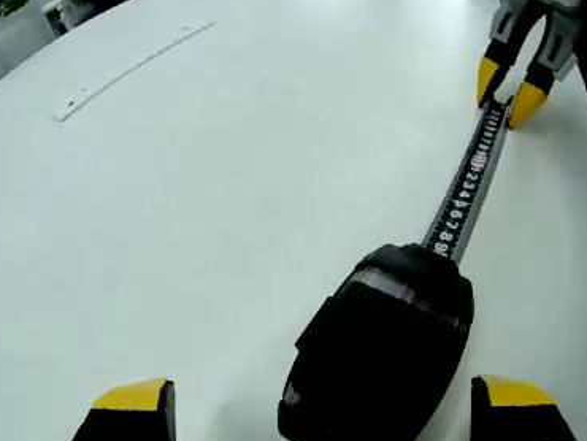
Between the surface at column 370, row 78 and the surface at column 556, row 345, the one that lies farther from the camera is the surface at column 370, row 78.
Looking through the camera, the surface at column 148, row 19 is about 59.3 cm away.
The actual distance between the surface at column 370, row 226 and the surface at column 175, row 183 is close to 15.0 cm.
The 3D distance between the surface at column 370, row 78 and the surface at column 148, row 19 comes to 56.4 cm.
